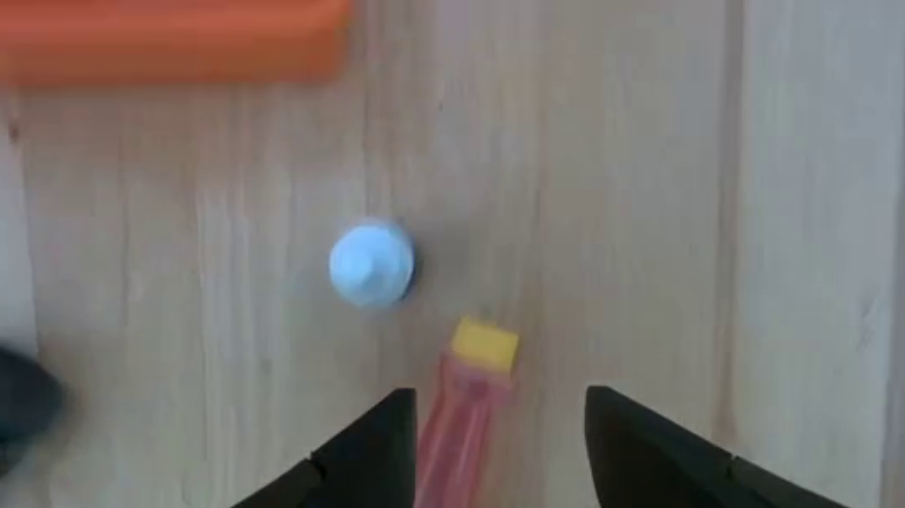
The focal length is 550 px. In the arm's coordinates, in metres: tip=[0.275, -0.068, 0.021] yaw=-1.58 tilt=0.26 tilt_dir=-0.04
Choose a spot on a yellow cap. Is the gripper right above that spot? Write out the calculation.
Yellow cap: pixel (485, 346)
Spot straight below the gripper: (487, 379)
Offset right in the image ≈ 0.000 m
Offset up in the image ≈ 0.008 m
Image right, in the arm's axes = (cos(yaw), sin(yaw)) = (cos(-1.58), sin(-1.58)) = (-0.009, -1.000)
Image up, in the arm's axes = (-sin(yaw), cos(yaw)) = (1.000, -0.009)
Move = offset right × image right + offset up × image up = 0.000 × (-0.009, -1.000) + 0.008 × (1.000, -0.009) = (0.008, 0.000) m
Target = tip + move = (0.275, -0.068) + (0.008, 0.000) = (0.283, -0.068) m
Distance to move = √(0.008² + 0.000²) = 0.008 m
Lined up (within 0.02 m)? 0.008 < 0.02, so yes
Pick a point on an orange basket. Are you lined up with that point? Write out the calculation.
Orange basket: pixel (14, 56)
Spot straight below the gripper: (487, 379)
Offset right in the image ≈ -0.113 m
Offset up in the image ≈ 0.079 m
Image right, in the arm's axes = (cos(yaw), sin(yaw)) = (cos(-1.58), sin(-1.58)) = (-0.009, -1.000)
Image up, in the arm's axes = (-sin(yaw), cos(yaw)) = (1.000, -0.009)
Move = offset right × image right + offset up × image up = -0.113 × (-0.009, -1.000) + 0.079 × (1.000, -0.009) = (0.080, 0.112) m
Target = tip + move = (0.275, -0.068) + (0.080, 0.112) = (0.355, 0.044) m
Distance to move = √(0.080² + 0.112²) = 0.138 m
Lined up (within 0.02 m)? 0.138 ≥ 0.02, so no
